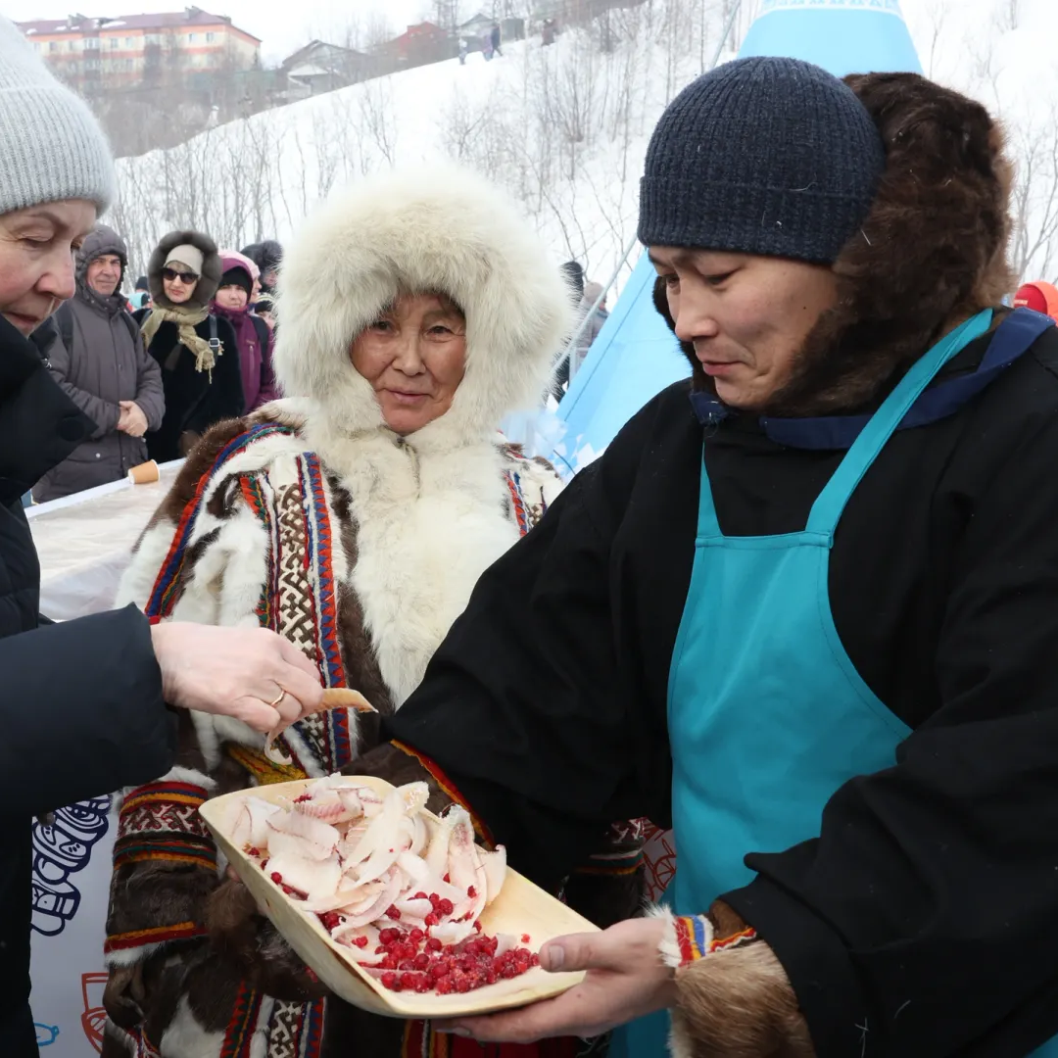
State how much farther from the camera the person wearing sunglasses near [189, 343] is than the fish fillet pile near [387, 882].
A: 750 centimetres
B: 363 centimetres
B
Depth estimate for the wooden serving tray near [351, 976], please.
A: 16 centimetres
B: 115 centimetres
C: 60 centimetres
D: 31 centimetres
B
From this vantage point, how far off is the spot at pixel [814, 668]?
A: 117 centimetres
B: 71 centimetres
A
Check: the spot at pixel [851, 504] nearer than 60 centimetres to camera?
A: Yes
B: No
B
